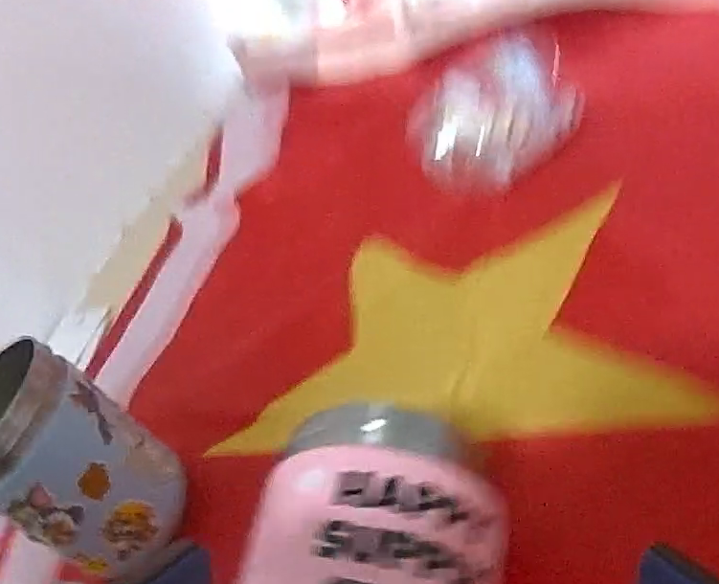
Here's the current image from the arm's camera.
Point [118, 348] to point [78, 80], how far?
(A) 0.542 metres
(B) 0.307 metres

B

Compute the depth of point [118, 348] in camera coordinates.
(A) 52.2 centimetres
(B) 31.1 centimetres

A

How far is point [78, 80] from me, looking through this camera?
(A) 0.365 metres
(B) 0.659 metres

B

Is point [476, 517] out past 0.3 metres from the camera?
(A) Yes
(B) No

B

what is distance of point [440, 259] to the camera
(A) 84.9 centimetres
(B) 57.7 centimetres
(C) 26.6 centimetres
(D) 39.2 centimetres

D

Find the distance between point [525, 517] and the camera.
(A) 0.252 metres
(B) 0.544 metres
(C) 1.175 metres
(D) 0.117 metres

A

